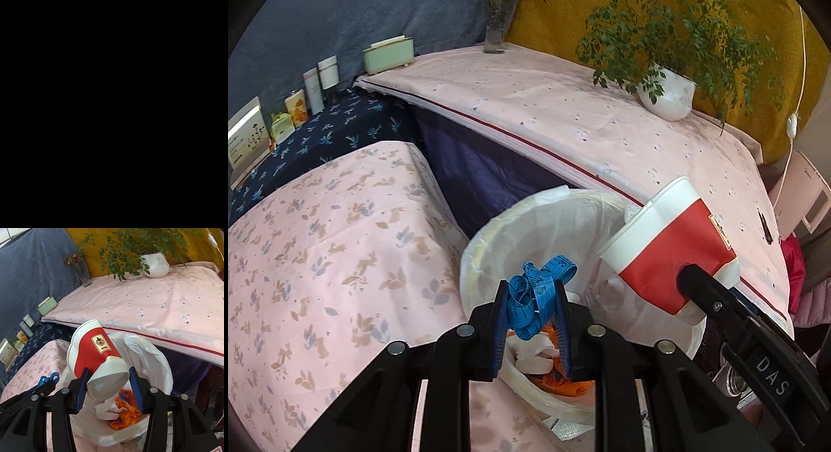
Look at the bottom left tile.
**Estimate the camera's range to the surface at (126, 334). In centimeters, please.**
26.3 cm.

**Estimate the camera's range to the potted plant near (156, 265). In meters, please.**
Looks like 0.391 m.

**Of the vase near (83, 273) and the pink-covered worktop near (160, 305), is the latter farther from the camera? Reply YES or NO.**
NO

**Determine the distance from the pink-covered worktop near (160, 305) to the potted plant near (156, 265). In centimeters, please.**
They're about 30.0 cm apart.

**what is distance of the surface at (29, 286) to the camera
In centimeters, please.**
Roughly 72.5 cm.

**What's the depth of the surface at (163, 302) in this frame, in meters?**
It's about 0.277 m away.

